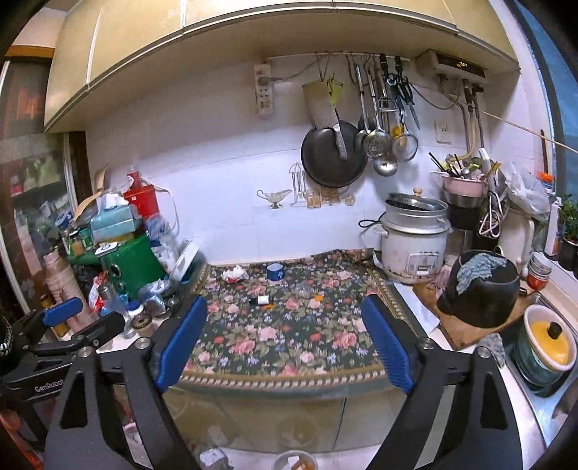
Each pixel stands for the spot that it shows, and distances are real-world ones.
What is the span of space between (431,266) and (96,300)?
1104 mm

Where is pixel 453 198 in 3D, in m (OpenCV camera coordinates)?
(0.641, -0.150, 0.634)

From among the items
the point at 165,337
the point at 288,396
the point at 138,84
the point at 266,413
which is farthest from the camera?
the point at 138,84

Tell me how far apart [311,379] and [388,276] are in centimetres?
47.0

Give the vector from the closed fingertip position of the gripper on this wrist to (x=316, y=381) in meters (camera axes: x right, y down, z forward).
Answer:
(0.071, 0.267, 0.267)

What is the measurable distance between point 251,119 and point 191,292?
0.672m

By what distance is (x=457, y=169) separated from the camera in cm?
58.0

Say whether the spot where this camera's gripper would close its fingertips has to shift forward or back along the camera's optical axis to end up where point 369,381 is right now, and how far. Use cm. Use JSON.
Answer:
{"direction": "forward", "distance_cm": 24.1}

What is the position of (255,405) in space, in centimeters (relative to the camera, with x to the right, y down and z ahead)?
(-6.8, 42.6, 44.4)

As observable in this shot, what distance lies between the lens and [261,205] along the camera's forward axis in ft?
2.747

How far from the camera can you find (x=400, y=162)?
73.5 cm

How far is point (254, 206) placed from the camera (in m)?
0.840

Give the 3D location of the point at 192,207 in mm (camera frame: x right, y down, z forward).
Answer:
(-371, -128, 853)

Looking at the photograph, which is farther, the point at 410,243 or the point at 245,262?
the point at 245,262

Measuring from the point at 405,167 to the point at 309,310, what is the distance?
2.111 ft

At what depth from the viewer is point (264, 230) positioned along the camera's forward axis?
87.1 cm

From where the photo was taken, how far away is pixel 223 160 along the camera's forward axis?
0.779 metres

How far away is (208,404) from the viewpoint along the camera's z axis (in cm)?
47.1

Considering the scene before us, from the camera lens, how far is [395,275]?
67.0 cm

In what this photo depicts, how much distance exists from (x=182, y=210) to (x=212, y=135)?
0.335 m

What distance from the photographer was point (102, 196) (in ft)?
2.094

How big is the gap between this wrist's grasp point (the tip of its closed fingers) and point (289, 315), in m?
0.530

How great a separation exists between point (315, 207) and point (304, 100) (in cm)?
40.5

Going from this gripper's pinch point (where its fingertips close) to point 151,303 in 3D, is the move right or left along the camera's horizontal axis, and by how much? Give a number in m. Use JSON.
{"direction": "left", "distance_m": 0.431}

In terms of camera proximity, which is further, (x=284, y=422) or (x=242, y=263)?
(x=242, y=263)

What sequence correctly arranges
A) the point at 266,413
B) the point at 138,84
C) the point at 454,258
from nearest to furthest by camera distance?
the point at 266,413, the point at 138,84, the point at 454,258

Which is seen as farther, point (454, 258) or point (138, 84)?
point (454, 258)
